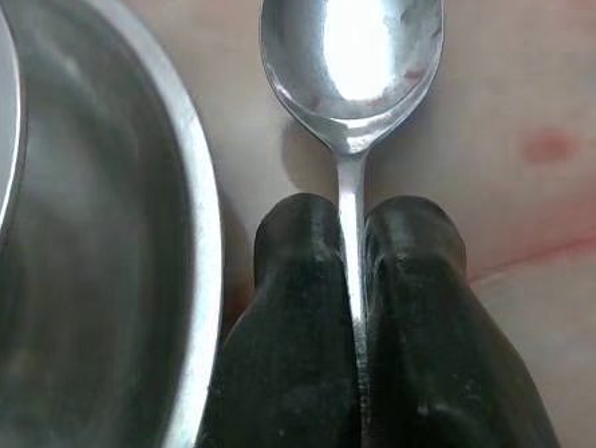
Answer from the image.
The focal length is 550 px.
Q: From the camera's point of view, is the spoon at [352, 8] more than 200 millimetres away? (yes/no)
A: no
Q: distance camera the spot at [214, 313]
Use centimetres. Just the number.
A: 8.3
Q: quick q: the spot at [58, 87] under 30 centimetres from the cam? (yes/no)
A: yes
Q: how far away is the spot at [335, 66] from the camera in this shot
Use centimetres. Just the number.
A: 11.5
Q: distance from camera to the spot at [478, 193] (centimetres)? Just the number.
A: 12.3
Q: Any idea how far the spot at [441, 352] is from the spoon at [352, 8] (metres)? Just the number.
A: 0.082
